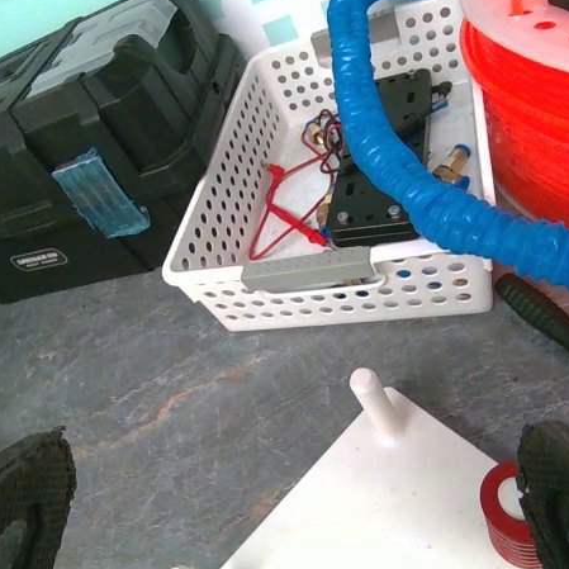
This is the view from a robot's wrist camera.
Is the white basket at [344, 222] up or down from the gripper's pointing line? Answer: The gripper should go down.
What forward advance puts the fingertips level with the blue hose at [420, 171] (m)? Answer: Looks like 0.185 meters.
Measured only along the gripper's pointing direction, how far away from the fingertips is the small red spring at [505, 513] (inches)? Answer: 2.1 inches ahead.
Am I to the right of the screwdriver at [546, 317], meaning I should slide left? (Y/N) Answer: N
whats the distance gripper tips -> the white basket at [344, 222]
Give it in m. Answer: 0.281 meters, roughly.
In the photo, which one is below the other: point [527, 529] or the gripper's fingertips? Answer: In the photo, point [527, 529] is below the gripper's fingertips.
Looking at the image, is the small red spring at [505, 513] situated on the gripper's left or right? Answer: I'd say right.
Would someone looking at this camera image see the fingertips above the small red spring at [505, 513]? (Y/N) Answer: Y.
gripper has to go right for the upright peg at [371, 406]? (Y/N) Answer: Y
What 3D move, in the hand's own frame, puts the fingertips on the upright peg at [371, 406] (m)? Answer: The hand-frame displacement from the fingertips to the upright peg at [371, 406] is 0.044 meters right, 0.091 meters down and 0.119 meters forward.
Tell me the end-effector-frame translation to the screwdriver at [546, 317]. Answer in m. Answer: Move the gripper 0.147 meters right, 0.068 meters down and 0.167 meters forward.
